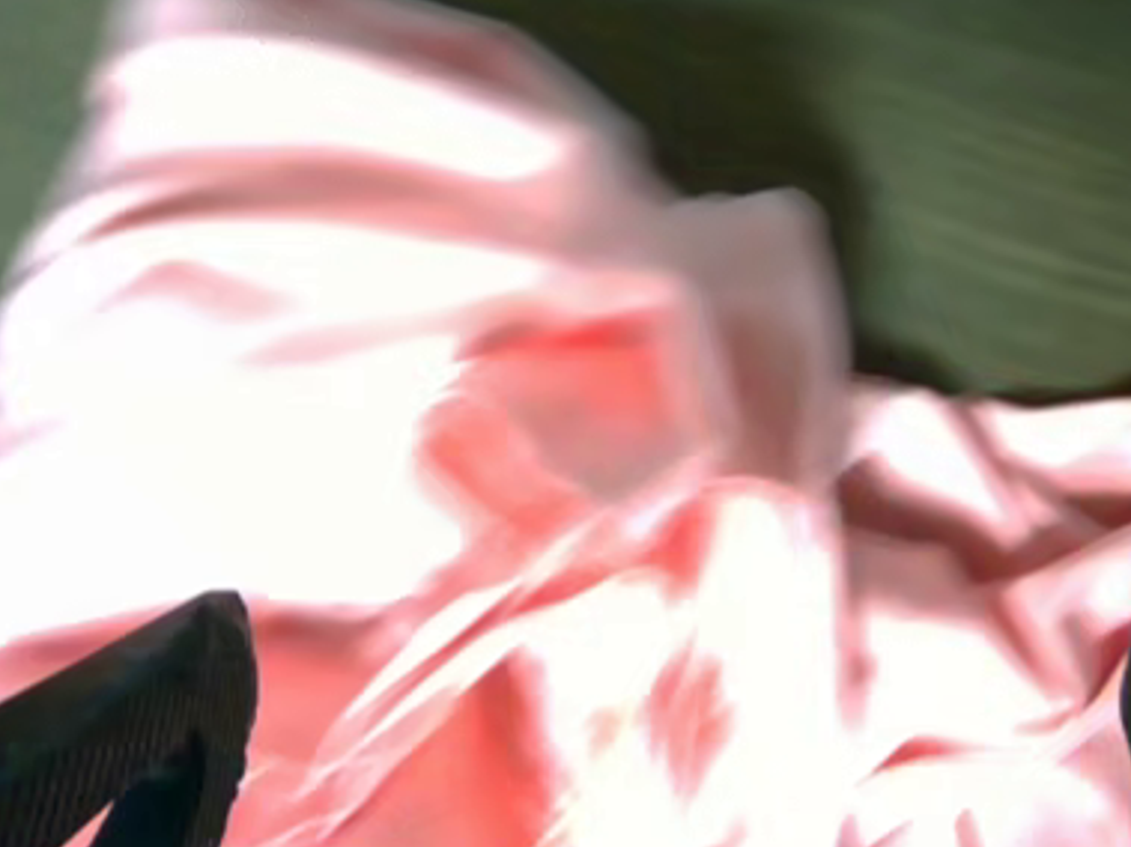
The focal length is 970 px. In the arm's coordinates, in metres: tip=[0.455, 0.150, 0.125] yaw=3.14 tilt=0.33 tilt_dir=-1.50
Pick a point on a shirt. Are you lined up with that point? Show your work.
Shirt: at (637, 445)
Where the gripper would land: (701, 478)
Offset right in the picture ≈ -0.011 m
Offset up in the picture ≈ 0.006 m
Picture right, in the arm's axes = (cos(yaw), sin(yaw)) = (cos(3.14), sin(3.14)) = (-1.000, 0.002)
Picture up, in the arm's axes = (-sin(yaw), cos(yaw)) = (-0.002, -1.000)
Move = offset right × picture right + offset up × picture up = -0.011 × (-1.000, 0.002) + 0.006 × (-0.002, -1.000) = (0.011, -0.006) m
Goal = tip + move = (0.455, 0.150) + (0.011, -0.006) = (0.466, 0.144) m
Length of the move = √(0.011² + (-0.006)²) = 0.013 m
Lined up (within 0.02 m)? 0.013 < 0.02, so yes
